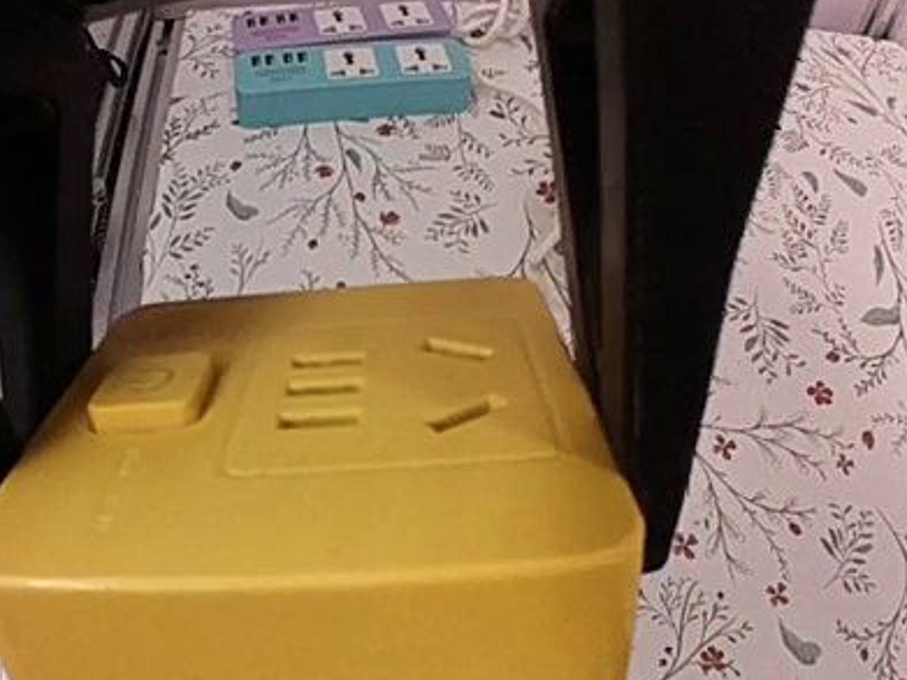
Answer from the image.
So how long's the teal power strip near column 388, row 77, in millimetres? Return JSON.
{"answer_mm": 153}
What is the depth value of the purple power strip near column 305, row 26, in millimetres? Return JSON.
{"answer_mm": 530}
